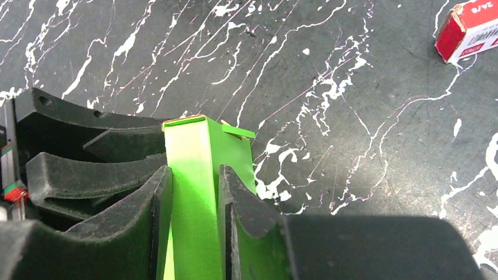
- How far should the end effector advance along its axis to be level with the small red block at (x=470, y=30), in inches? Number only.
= 1.9
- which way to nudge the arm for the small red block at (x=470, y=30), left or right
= right
